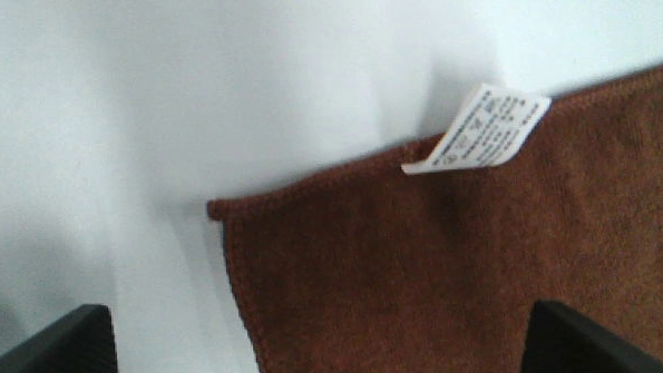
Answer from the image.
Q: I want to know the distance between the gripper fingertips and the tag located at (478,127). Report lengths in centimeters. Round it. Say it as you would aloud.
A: six centimetres
